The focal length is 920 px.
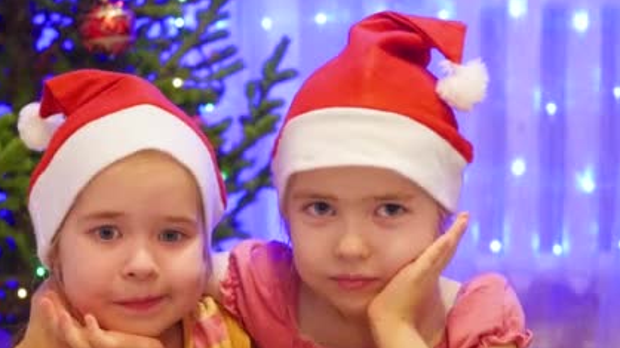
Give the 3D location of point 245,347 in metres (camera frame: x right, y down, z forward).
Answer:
(-0.11, 0.28, 1.50)

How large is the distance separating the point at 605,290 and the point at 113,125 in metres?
2.19

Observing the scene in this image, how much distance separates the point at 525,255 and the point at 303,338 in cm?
178

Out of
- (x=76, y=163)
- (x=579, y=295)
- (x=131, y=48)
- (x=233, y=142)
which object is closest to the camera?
(x=76, y=163)

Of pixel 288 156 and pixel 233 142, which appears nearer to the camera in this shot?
pixel 288 156

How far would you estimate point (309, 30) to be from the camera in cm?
295

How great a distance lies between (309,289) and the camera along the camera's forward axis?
1523 millimetres

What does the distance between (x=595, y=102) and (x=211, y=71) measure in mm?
1249

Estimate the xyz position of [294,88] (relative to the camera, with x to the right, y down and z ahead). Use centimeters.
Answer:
(-5, -28, 298)

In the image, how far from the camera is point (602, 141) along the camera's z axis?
10.0 ft

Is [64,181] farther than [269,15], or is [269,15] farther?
[269,15]

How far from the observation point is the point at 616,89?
9.90 feet

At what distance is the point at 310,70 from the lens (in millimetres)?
2986

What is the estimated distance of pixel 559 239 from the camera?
313 centimetres

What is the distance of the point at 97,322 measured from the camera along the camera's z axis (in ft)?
4.25

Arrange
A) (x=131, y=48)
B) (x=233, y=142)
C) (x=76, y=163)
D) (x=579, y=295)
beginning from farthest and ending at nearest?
(x=579, y=295)
(x=233, y=142)
(x=131, y=48)
(x=76, y=163)

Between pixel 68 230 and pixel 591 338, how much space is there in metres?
2.30

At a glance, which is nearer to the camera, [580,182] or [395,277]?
[395,277]

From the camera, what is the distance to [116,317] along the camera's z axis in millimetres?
1306

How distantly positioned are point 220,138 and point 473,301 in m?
1.10

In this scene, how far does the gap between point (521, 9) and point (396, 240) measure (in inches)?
71.9

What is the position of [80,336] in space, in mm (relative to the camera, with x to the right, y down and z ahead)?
(-319, 227, 1274)

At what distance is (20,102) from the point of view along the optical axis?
7.31 feet
